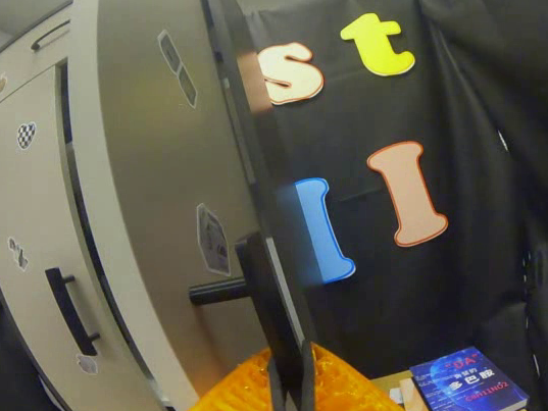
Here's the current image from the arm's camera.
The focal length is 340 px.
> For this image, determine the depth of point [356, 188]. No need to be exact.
roughly 34 inches
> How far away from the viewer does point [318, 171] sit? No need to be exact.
roughly 35 inches
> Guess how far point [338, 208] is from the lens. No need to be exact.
roughly 34 inches
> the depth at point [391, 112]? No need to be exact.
roughly 35 inches
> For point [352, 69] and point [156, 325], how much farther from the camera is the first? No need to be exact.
roughly 32 inches
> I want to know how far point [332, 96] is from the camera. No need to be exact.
roughly 36 inches
